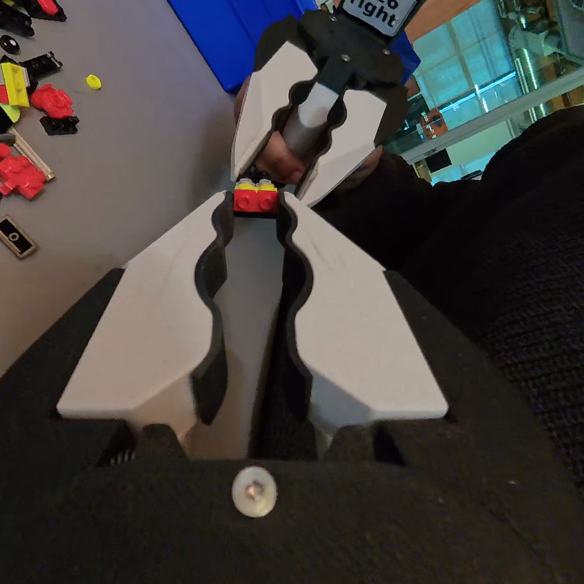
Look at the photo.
<question>In this photo, does the spot at pixel 382,137 lie less than 0.48 meters from the point the shot was taken from? True or false?</question>
<answer>true</answer>
<question>i need the depth for the spot at pixel 224,380</question>
<answer>0.092 meters</answer>
<question>quick check: the spot at pixel 194,194 or the spot at pixel 56,338 closer to cam?</question>
<answer>the spot at pixel 56,338</answer>
<question>depth from camera for the spot at pixel 38,239</question>
<answer>0.140 meters</answer>
<question>Tell me the distance from the viewpoint to the spot at pixel 298,300.</question>
<answer>0.095 meters</answer>
<question>how far away is the spot at pixel 487,241 from the camera in this shot</question>
<answer>0.265 meters</answer>
<question>How far off is the spot at pixel 38,239 from the spot at pixel 56,338?</question>
<answer>0.089 meters</answer>
<question>How far is it from the spot at pixel 224,380 over to the spot at pixel 487,241?</question>
<answer>0.234 meters</answer>
